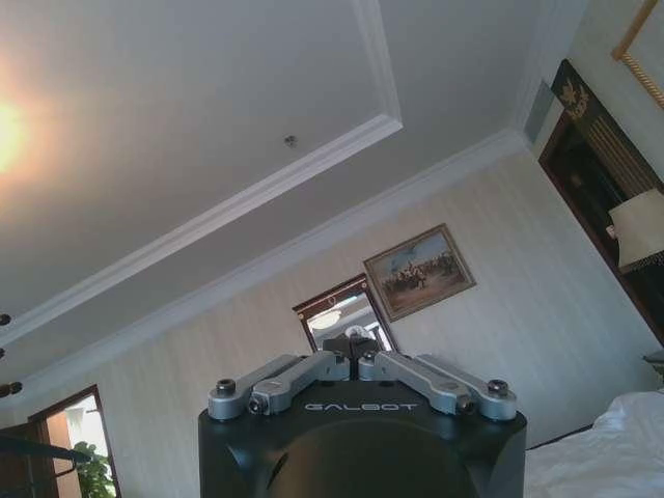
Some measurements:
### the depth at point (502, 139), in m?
about 3.640 metres

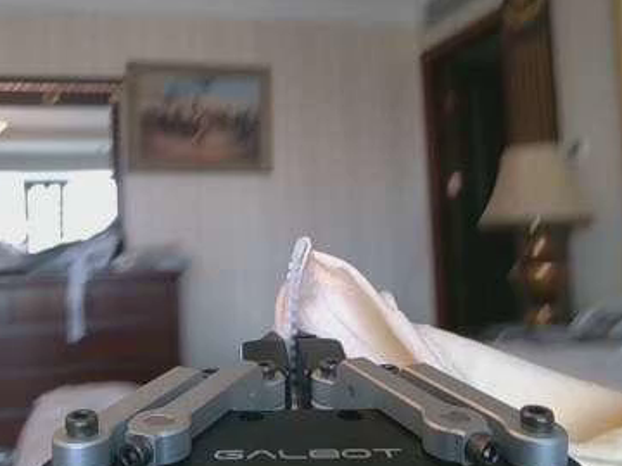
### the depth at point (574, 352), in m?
about 1.817 metres

